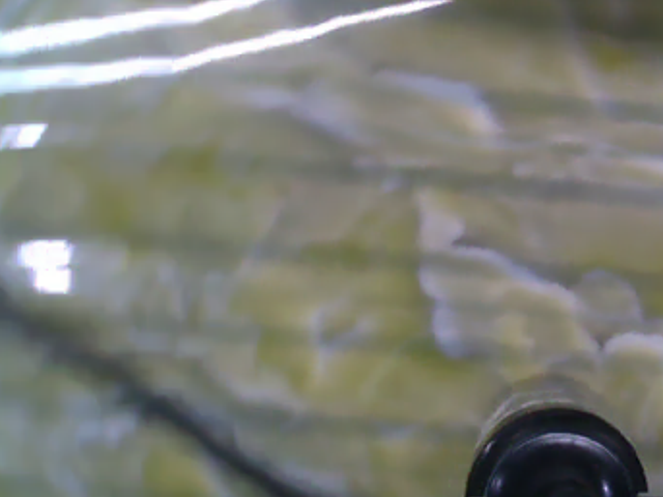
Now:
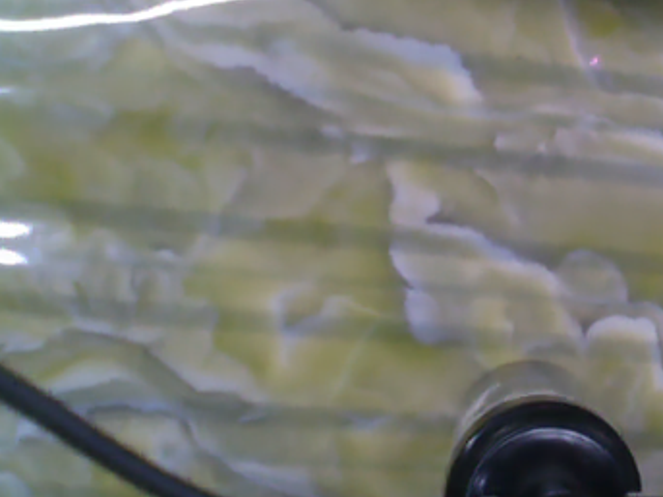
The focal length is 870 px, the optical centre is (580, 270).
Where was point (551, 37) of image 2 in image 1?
[563, 72]
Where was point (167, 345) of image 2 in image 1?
[215, 358]
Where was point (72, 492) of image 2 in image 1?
out of view
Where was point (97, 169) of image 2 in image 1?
[151, 200]
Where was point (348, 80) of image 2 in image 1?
[378, 115]
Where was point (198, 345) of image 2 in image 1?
[240, 361]
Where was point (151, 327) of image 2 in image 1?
[198, 345]
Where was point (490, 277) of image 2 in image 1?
[509, 296]
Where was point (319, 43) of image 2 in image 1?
[351, 82]
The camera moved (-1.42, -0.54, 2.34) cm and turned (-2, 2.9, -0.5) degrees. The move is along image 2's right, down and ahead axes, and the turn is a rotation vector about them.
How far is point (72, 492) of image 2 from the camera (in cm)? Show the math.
Same point in image 1: out of view, so can't triangulate
Depth by eye ≈ 37.2 cm
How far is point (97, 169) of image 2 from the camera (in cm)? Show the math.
Same point in image 1: (151, 200)
Lens distortion: small
Without the rotation = (151, 200) rotated by (2, -2.9, 0.5) degrees = (94, 163)
Parallax in y = 163 - 169 = -6 px, too small to triangulate
Depth by eye ≈ 36.8 cm
